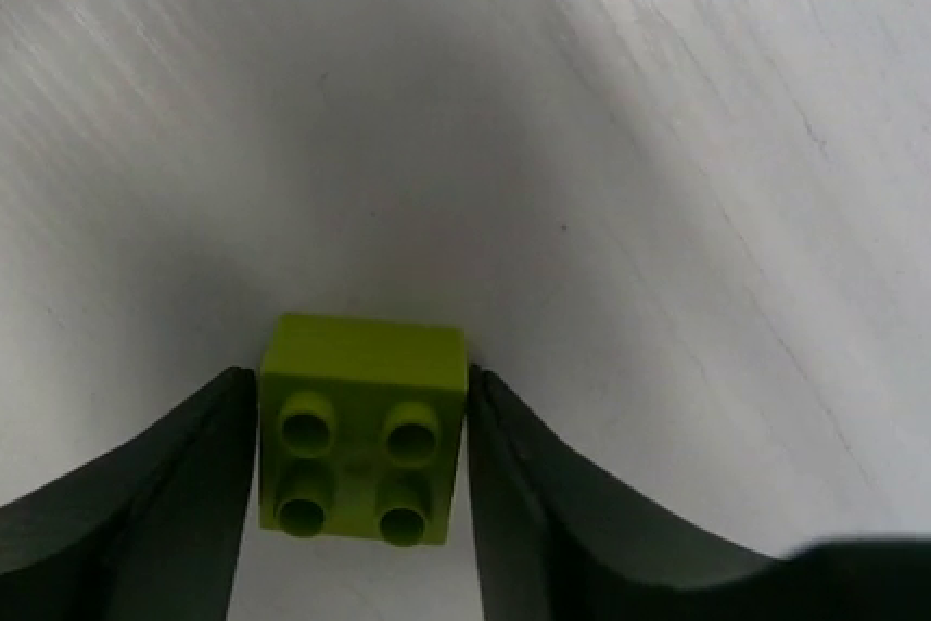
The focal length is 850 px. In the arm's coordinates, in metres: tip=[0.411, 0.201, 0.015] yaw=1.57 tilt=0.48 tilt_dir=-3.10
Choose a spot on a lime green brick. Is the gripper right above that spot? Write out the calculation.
Lime green brick: pixel (363, 398)
Spot straight below the gripper: (359, 387)
Error right in the image ≈ 0.002 m
Error up in the image ≈ 0.009 m
Image right, in the arm's axes = (cos(yaw), sin(yaw)) = (cos(1.57), sin(1.57)) = (0.001, 1.000)
Image up, in the arm's axes = (-sin(yaw), cos(yaw)) = (-1.000, 0.001)
Move = error right × image right + error up × image up = 0.002 × (0.001, 1.000) + 0.009 × (-1.000, 0.001) = (-0.009, 0.002) m
Target = tip + move = (0.411, 0.201) + (-0.009, 0.002) = (0.402, 0.203) m
Length of the move = √((-0.009)² + 0.002²) = 0.009 m
Lined up (within 0.02 m)? 0.009 < 0.02, so yes
